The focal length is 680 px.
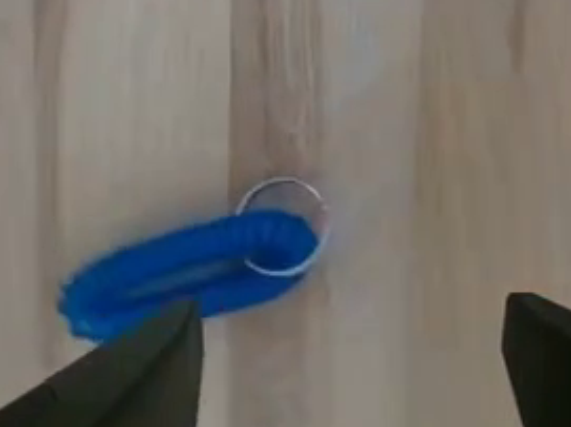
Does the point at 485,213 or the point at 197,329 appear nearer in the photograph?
the point at 197,329

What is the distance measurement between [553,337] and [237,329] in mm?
100

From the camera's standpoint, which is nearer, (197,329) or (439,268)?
(197,329)

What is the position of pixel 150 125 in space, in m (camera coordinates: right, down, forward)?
(-0.033, -0.022, 0.166)

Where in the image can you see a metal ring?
(279, 230)

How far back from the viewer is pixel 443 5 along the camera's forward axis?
16.6 cm

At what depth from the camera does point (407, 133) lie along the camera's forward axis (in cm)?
17.0

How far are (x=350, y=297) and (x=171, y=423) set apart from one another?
0.093 meters

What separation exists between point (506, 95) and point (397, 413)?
0.087m

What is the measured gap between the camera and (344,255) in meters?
0.174

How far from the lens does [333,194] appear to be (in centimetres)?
17.2

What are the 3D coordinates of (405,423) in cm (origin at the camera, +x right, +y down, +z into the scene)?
(3.2, 5.6, 18.2)

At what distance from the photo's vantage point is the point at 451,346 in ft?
0.590

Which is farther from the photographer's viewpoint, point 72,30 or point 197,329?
point 72,30

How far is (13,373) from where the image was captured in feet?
0.571

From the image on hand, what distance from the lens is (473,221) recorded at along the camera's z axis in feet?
0.574

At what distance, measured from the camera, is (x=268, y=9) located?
0.537ft

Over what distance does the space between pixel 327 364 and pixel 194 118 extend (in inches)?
2.83
